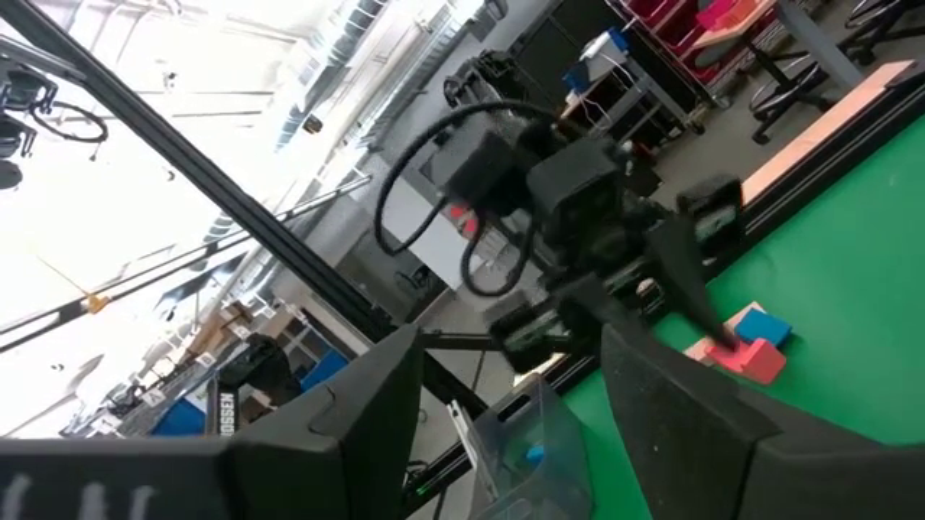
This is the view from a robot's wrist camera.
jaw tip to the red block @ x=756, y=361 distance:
38.4 centimetres
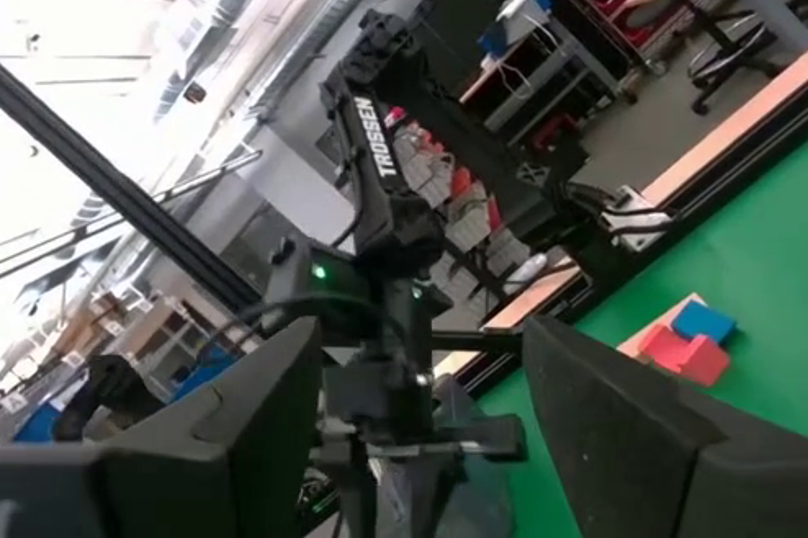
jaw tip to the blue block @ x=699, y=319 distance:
41.8 centimetres
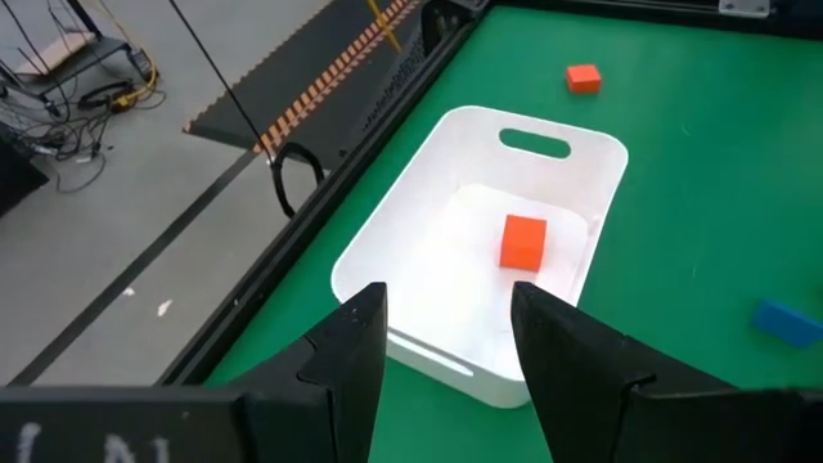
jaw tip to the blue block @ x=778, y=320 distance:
27.5 centimetres
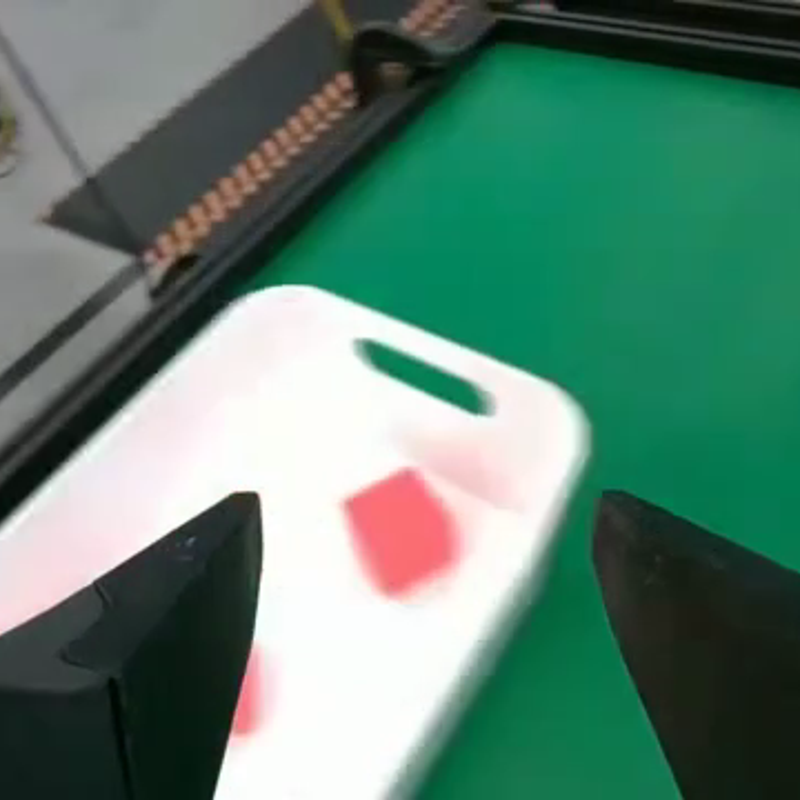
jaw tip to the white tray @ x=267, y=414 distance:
19.2 centimetres
